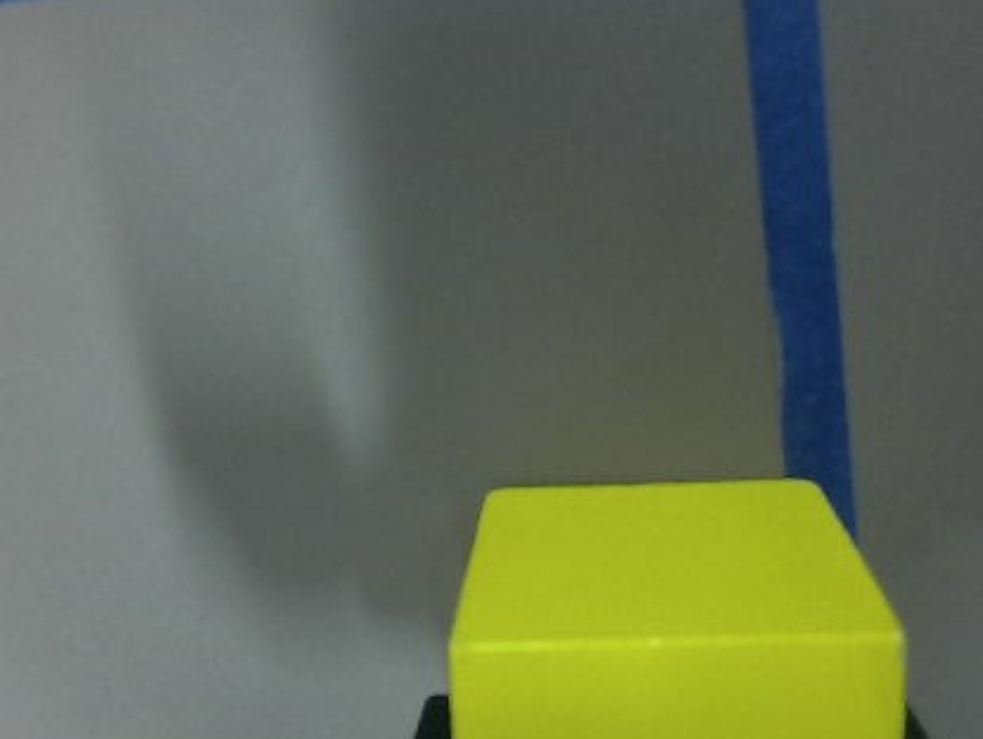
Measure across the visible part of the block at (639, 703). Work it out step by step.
Actual span ≈ 5.1 cm
Opposite edges: (454, 703), (903, 703)
Apparent span = 903 - 454 = 449 px
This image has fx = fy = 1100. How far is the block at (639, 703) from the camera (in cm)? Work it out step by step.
Depth = focal length × actual span / apparent span = 1100 × 5.1 / 449 = 12.5 cm
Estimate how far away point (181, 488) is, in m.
0.169
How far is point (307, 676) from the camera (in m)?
0.175
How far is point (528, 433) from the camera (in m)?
0.166
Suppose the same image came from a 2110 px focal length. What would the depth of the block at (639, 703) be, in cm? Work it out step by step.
Depth = focal length × actual span / apparent span = 2110 × 5.1 / 449 = 24.0 cm
